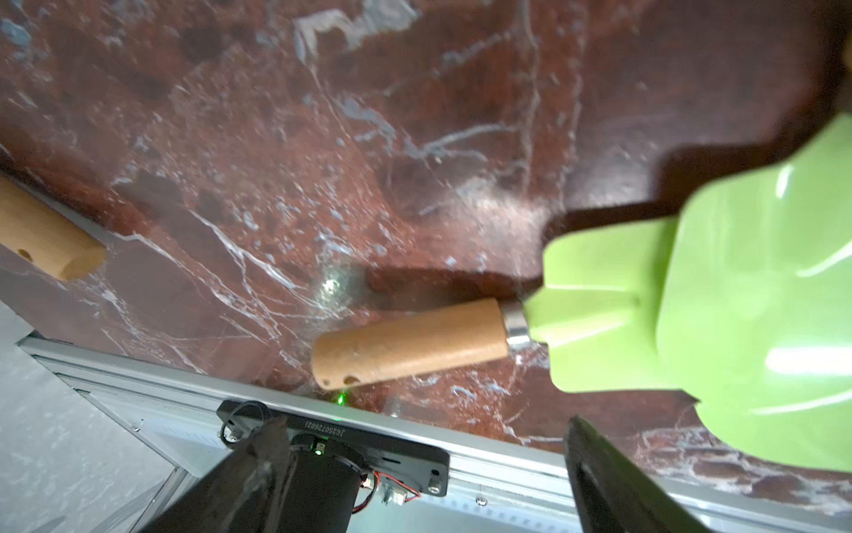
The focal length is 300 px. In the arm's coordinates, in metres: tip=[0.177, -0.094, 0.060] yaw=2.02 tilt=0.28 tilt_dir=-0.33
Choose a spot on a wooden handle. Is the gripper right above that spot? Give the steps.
Wooden handle: at (457, 336)
Going straight down, the gripper lands at: (439, 355)
Gap right in the picture ≈ 0.007 m
Gap up in the picture ≈ 0.007 m
Picture right, in the arm's axes = (cos(yaw), sin(yaw)) = (cos(2.02), sin(2.02)) = (-0.434, 0.901)
Picture up, in the arm's axes = (-sin(yaw), cos(yaw)) = (-0.901, -0.434)
Move = gap right × picture right + gap up × picture up = 0.007 × (-0.434, 0.901) + 0.007 × (-0.901, -0.434) = (-0.009, 0.003) m
New position = tip + move = (0.177, -0.094) + (-0.009, 0.003) = (0.168, -0.091) m
Distance to move = √((-0.009)² + 0.003²) = 0.009 m
Lined up (within 0.02 m)? 0.009 < 0.02, so yes
